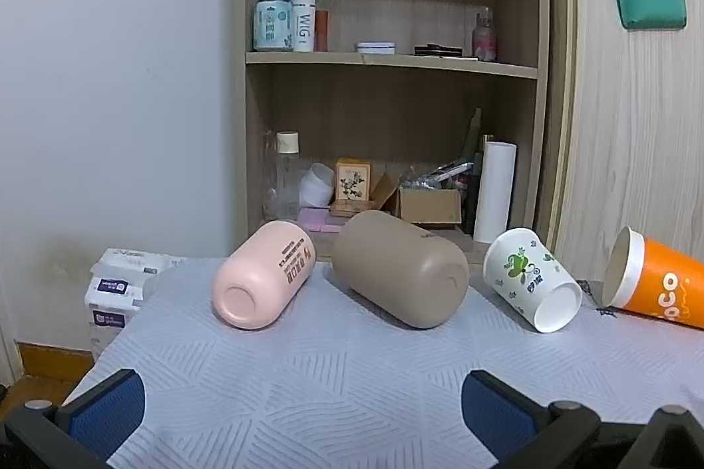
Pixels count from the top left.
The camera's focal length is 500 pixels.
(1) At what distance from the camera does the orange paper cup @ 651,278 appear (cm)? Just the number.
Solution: 37.4
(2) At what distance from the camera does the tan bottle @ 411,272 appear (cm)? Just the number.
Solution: 37.1
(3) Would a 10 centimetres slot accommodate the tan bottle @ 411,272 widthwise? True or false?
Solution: True.
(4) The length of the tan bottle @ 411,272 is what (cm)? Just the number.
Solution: 11.9
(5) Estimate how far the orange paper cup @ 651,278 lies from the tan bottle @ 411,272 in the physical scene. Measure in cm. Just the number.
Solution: 24.1
